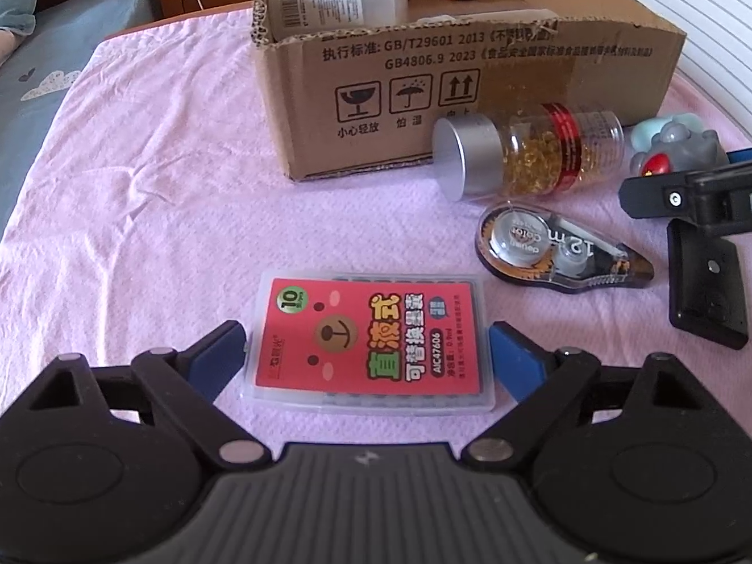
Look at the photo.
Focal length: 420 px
Q1. To bring the brown cardboard box at (609, 53) to the middle of the view, should the viewport pan right or left?
A. right
B. left
A1. A. right

Q2. Suppose two grippers wait at opposite side edges of the image. Which one, right or left, has the shorter reach to the pink cloth at (154, 207)?
A. right
B. left
A2. B. left

Q3. Sharing only one half of the picture, left or right, which half would mostly leave out the brown cardboard box at (609, 53)?
A. right
B. left
A3. B. left

Q4. Which side of the pink cloth at (154, 207) do I nudge, right or left, so it ends up closer to the middle of the image?
A. left
B. right
A4. A. left

